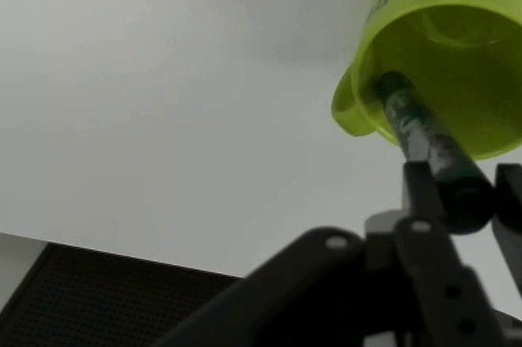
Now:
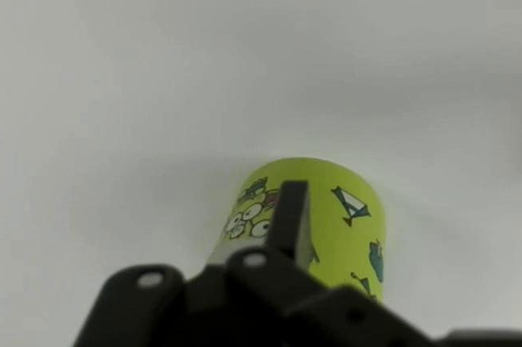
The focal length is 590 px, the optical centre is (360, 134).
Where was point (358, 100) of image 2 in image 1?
out of view
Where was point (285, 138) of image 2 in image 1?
out of view
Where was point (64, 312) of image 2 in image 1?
[214, 102]
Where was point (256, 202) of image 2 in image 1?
out of view
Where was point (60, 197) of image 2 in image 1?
out of view
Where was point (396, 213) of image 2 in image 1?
out of view
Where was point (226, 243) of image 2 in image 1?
out of view
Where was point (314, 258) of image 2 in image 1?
out of view
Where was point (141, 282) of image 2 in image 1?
on the gripper
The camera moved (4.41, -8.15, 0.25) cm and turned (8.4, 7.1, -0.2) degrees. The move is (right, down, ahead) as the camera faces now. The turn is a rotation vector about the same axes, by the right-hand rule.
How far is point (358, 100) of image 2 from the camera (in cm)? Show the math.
Match in image 1: out of view, so can't triangulate
Depth by eye ~ 27.9 cm
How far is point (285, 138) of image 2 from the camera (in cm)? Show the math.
Match in image 1: out of view, so can't triangulate
Depth by eye ~ 29.5 cm
